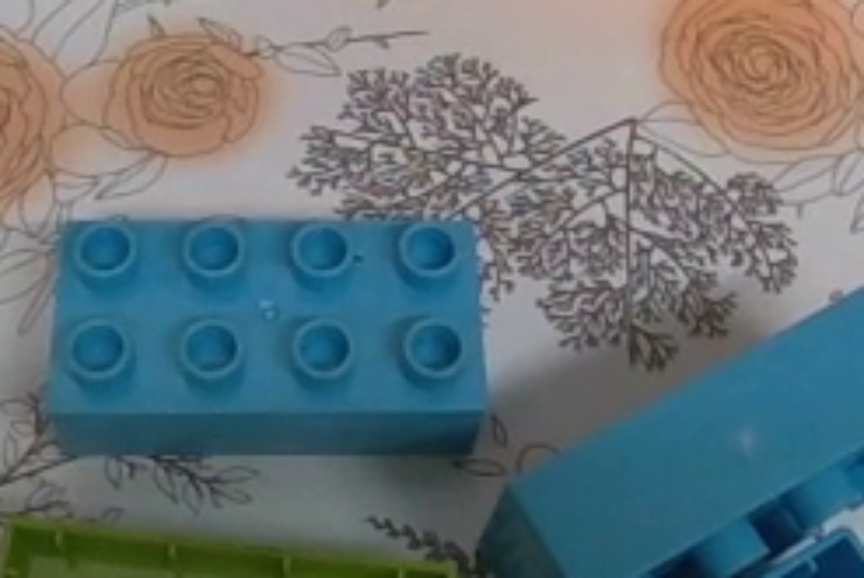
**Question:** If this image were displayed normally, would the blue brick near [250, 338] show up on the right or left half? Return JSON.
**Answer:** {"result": "left"}

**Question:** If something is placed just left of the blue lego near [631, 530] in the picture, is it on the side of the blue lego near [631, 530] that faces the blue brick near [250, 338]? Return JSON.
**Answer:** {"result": "yes"}

